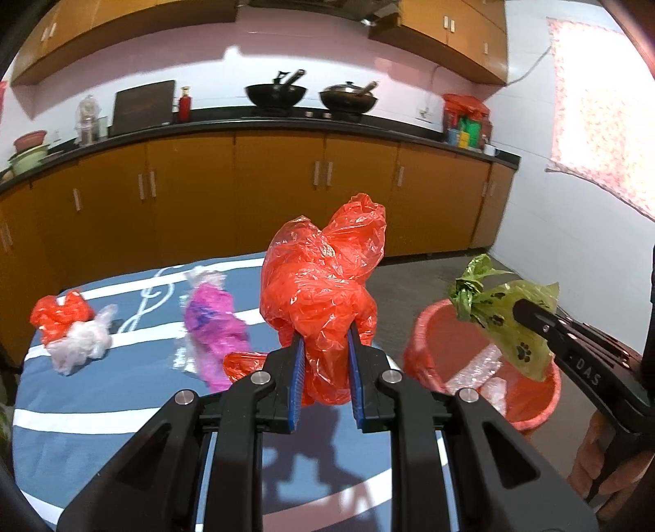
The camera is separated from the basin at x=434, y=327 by 38 cm.
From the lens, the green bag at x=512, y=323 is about 16 cm away.
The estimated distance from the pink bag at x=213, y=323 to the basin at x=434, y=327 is 33 cm.
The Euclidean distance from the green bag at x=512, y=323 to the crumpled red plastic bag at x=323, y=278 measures 16 cm.
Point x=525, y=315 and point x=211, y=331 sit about 28 cm from each other.
